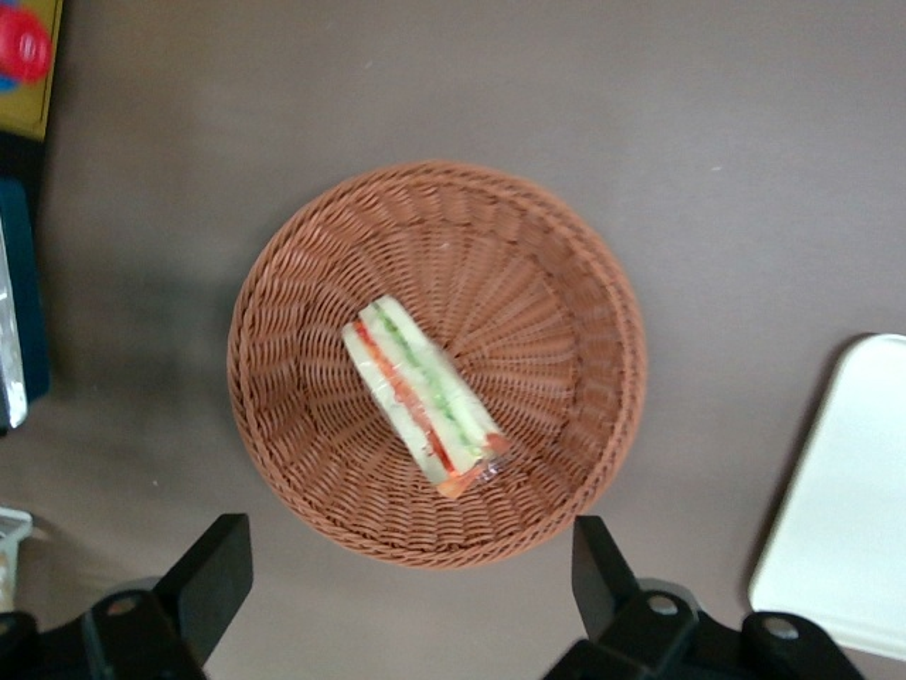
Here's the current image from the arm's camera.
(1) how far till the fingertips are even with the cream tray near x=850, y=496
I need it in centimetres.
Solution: 26.9
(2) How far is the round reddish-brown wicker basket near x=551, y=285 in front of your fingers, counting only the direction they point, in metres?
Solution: 0.261
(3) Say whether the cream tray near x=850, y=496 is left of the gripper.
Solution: no
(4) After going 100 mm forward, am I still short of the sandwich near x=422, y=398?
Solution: yes
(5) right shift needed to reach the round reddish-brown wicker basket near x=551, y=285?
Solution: yes
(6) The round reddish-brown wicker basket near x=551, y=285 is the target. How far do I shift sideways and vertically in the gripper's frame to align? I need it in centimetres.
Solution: 8.4 right, 5.6 up
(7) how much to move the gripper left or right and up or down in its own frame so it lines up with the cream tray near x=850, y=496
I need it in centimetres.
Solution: 33.8 right, 11.7 down
